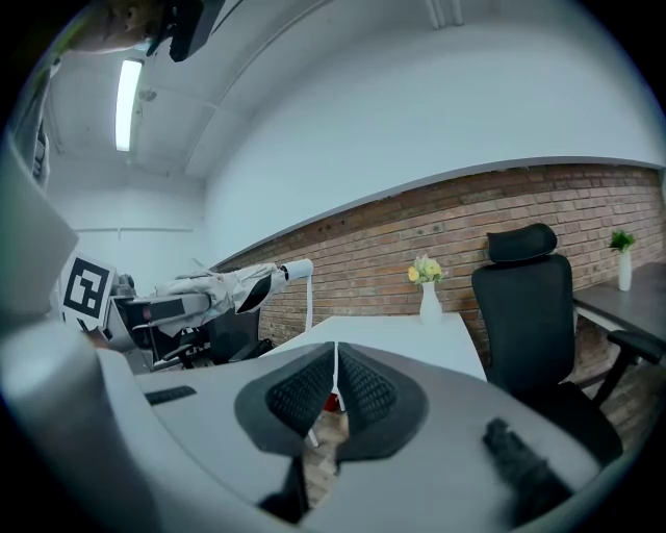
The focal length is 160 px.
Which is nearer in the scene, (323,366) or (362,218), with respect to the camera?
(323,366)

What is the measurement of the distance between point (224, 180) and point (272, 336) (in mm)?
2198

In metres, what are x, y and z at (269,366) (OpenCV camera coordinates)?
(-0.035, 0.053, 0.071)

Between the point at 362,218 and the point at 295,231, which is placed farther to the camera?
the point at 295,231

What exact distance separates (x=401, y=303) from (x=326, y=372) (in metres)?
0.874

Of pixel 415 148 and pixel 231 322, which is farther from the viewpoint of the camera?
pixel 231 322

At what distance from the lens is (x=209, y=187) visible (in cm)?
222.0

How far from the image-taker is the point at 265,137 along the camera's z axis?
1263 millimetres

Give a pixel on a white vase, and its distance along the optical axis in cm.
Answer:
(431, 302), 64.5 cm

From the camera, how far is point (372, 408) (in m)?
0.066

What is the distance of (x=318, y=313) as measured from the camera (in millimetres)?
1189

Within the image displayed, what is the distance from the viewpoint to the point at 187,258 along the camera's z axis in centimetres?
215.9

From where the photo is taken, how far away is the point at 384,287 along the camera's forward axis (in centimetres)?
91.4

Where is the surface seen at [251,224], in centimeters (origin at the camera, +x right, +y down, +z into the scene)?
(-81.2, -40.3, 139.8)

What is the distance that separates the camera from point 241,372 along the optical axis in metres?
0.062

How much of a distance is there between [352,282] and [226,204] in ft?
6.304

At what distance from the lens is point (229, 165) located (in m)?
1.737

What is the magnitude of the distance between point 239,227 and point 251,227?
10.42 inches
